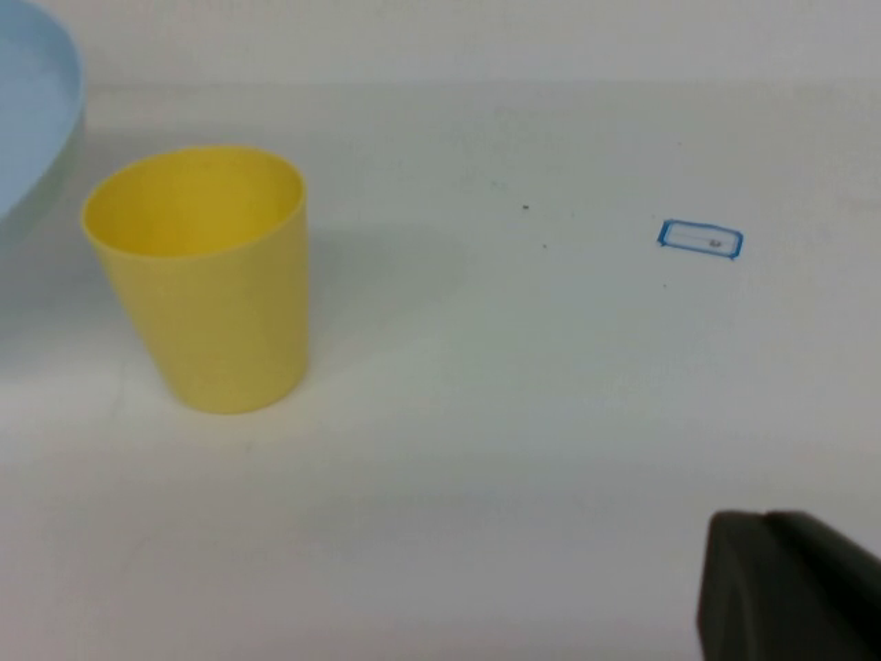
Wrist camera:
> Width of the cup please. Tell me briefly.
To fit around the cup, the fingers should spread 6.7cm.
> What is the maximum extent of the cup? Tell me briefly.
Taking its longest dimension, the cup measures about 10.2cm.
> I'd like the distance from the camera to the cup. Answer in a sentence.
From the look of it, the cup is 26.9cm from the camera.
